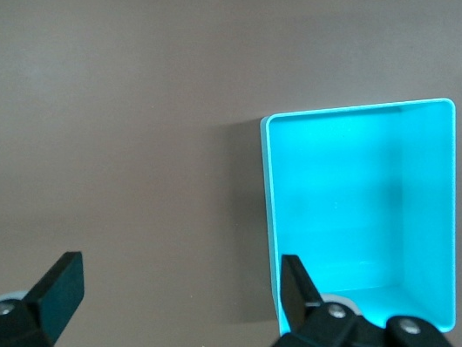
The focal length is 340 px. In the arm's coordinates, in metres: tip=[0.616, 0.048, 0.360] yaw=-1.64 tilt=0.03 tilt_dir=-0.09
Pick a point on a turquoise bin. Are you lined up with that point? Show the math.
Turquoise bin: pixel (360, 176)
Spot straight below the gripper: (197, 156)
Error right in the picture ~ 0.257 m
Error up in the picture ~ -0.037 m
Picture right, in the arm's axes = (cos(yaw), sin(yaw)) = (cos(-1.64), sin(-1.64)) = (-0.069, -0.998)
Picture up, in the arm's axes = (-sin(yaw), cos(yaw)) = (0.998, -0.069)
Move = error right * picture right + error up * picture up = 0.257 * (-0.069, -0.998) + (-0.037) * (0.998, -0.069) = (-0.055, -0.254) m
Goal = tip + move = (0.616, 0.048) + (-0.055, -0.254) = (0.561, -0.206) m
Distance to move = sqrt((-0.055)**2 + (-0.254)**2) = 0.260 m
Lined up (within 0.02 m)? 0.260 >= 0.02, so no
